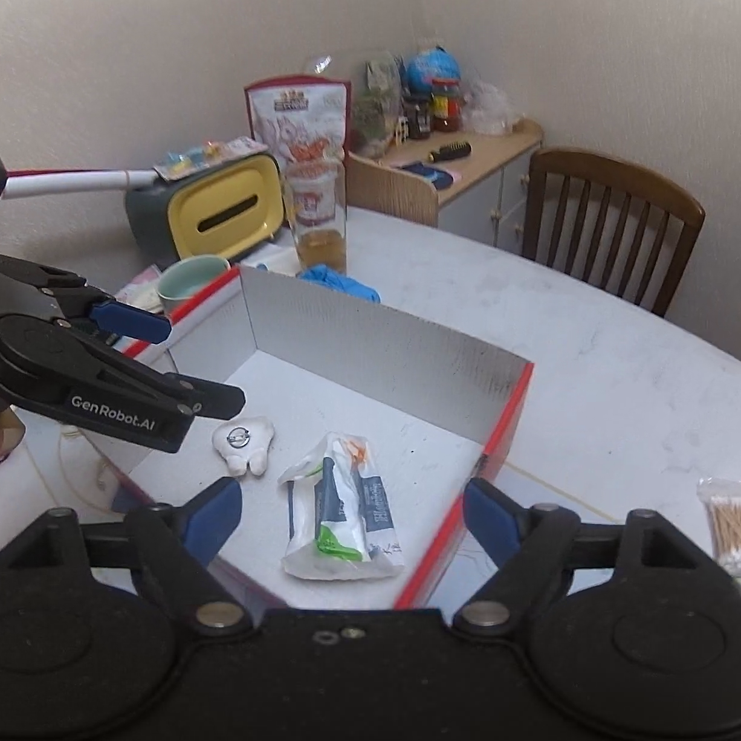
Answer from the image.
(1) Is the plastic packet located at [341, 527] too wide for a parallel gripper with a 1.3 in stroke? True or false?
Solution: True.
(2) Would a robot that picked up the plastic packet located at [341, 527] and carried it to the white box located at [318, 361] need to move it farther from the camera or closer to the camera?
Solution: farther
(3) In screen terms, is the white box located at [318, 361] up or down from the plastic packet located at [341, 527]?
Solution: up
